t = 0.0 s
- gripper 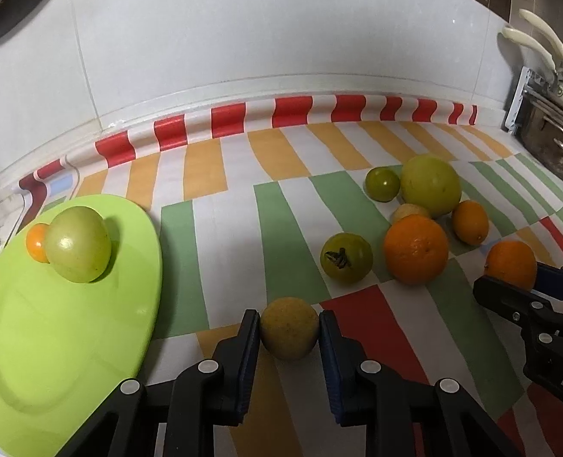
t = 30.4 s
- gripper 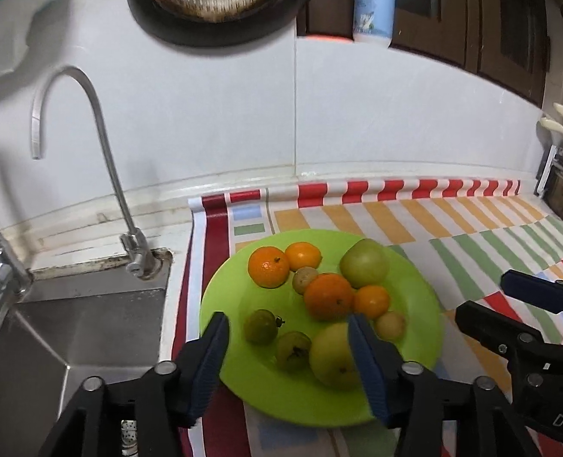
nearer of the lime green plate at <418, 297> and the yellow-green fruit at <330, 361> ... yellow-green fruit
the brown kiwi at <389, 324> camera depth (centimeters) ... 19.4
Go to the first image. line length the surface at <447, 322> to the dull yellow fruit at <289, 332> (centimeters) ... 9.8
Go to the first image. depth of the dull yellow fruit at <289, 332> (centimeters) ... 10.3
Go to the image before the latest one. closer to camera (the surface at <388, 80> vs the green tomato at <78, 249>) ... green tomato at <78, 249>
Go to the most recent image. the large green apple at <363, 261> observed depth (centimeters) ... 23.1
